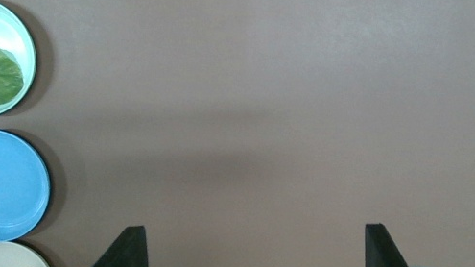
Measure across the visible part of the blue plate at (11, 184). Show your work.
Real size ≈ 18.4 cm
Edges: (11, 133), (11, 239)
Apparent size = 239 - 133 = 106 px
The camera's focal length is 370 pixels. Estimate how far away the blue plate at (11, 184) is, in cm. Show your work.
Distance = focal length · real size / apparent size = 370 · 18.4 / 106 = 64.2 cm
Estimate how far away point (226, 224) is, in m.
0.640
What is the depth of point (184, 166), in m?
0.634
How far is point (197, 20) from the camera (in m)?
0.609
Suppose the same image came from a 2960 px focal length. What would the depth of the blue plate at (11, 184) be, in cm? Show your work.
Distance = focal length · real size / apparent size = 2960 · 18.4 / 106 = 513.8 cm
